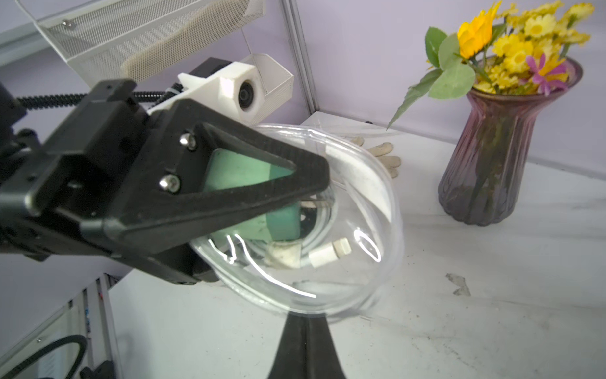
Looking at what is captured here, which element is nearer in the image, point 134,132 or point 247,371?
point 134,132

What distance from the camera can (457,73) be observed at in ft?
0.769

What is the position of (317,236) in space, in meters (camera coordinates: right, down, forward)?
(0.007, 0.020, 0.101)

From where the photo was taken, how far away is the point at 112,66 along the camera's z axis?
301 mm

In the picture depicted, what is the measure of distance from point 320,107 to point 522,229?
60.3 cm

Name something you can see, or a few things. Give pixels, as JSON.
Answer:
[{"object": "filled transparent case", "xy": [361, 265]}]

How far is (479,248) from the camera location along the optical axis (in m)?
0.337

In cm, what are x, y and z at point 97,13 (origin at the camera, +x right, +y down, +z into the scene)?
(-33.0, -26.3, 34.9)

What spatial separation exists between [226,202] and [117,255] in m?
0.053

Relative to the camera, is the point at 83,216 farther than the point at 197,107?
No

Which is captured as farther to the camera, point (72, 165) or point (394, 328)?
point (394, 328)

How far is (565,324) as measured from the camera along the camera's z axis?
26.1 cm

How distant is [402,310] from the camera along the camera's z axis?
0.314 metres

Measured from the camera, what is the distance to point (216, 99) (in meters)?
0.154

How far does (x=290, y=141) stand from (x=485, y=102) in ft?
0.804

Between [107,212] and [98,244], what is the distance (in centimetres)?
1.6

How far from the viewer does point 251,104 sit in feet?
0.572

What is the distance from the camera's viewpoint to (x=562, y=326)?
261mm
